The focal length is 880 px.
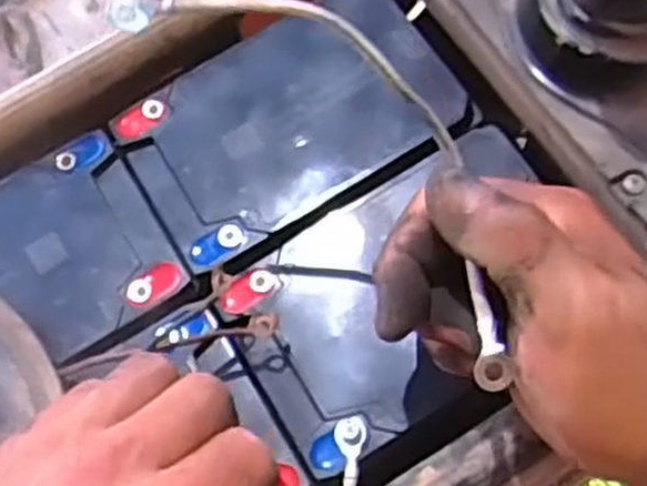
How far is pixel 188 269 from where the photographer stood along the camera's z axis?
1.247ft

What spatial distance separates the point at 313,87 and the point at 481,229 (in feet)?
0.571

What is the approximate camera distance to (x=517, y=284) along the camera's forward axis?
0.253 m

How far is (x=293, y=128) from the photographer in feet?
1.309

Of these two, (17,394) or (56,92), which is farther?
(56,92)

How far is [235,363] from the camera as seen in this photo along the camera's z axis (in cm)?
37.2

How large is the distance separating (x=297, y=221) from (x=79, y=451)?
0.148 metres

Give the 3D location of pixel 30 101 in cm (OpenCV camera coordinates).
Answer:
(-13.3, -6.4, 39.7)

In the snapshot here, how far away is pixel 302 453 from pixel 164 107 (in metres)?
0.172

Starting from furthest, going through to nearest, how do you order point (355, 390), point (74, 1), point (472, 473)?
point (74, 1) > point (355, 390) > point (472, 473)

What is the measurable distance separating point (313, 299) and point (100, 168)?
0.120 meters

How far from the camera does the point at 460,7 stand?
39.5cm

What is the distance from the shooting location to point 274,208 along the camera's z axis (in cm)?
38.5

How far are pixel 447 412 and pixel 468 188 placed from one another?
121 millimetres

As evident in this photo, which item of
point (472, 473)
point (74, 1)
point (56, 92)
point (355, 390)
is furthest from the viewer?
point (74, 1)

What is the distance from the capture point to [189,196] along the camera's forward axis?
39.5 cm

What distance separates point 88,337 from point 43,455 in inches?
4.07

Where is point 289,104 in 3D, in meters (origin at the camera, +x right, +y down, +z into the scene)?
(-0.016, -0.064, 0.404)

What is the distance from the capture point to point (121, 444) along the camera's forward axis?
273 mm

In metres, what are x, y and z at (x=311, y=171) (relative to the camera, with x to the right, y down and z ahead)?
(-0.005, -0.032, 0.389)

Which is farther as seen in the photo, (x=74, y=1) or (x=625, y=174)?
(x=74, y=1)

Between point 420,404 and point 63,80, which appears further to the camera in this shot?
point 63,80

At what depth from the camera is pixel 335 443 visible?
13.76 inches
